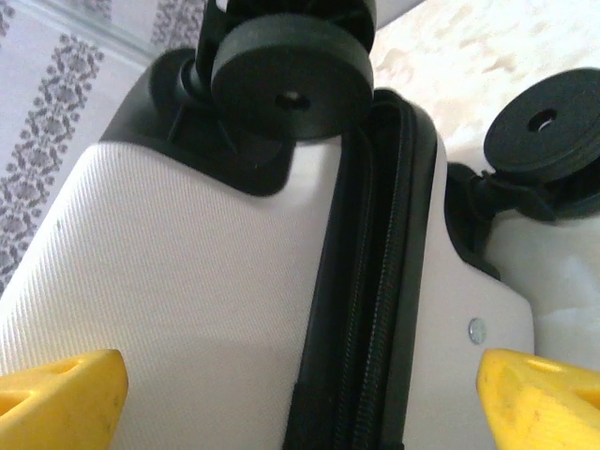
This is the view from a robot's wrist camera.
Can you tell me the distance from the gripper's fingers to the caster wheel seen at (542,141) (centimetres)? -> 14.8 cm
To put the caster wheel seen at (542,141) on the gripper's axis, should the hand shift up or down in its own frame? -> up
